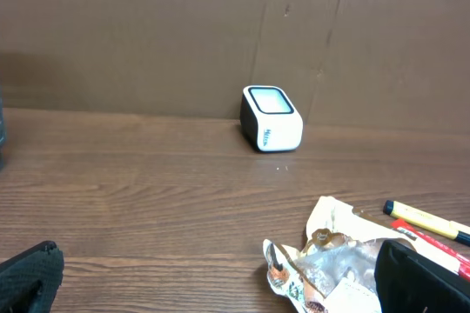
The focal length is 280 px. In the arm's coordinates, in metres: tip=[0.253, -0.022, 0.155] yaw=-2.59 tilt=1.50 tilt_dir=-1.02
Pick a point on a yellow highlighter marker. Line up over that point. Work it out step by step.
Yellow highlighter marker: pixel (462, 234)
Going straight down, the gripper lands: below the picture
Offset right in the picture ≈ 0.331 m
Offset up in the picture ≈ 0.193 m
Picture right, in the arm's axes = (cos(yaw), sin(yaw)) = (cos(-2.59), sin(-2.59)) = (-0.852, -0.524)
Picture up, in the arm's axes = (-sin(yaw), cos(yaw)) = (0.524, -0.852)
Move = offset right * picture right + offset up * picture up = 0.331 * (-0.852, -0.524) + 0.193 * (0.524, -0.852) = (-0.181, -0.338) m
Target = tip + move = (0.253, -0.022) + (-0.181, -0.338) = (0.072, -0.360) m
Length of the move = sqrt((-0.181)^2 + (-0.338)^2) = 0.383 m
Lined up before moving (within 0.02 m)? 0.383 >= 0.02, so no
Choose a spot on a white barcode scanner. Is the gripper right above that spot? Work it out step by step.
White barcode scanner: pixel (271, 121)
Going straight down, the gripper lands: below the picture
Offset right in the picture ≈ 0.108 m
Offset up in the picture ≈ 0.387 m
Picture right, in the arm's axes = (cos(yaw), sin(yaw)) = (cos(-2.59), sin(-2.59)) = (-0.852, -0.524)
Picture up, in the arm's axes = (-sin(yaw), cos(yaw)) = (0.524, -0.852)
Move = offset right * picture right + offset up * picture up = 0.108 * (-0.852, -0.524) + 0.387 * (0.524, -0.852) = (0.111, -0.386) m
Target = tip + move = (0.253, -0.022) + (0.111, -0.386) = (0.364, -0.408) m
Length of the move = sqrt(0.111^2 + (-0.386)^2) = 0.402 m
Lined up (within 0.02 m)? 0.402 >= 0.02, so no
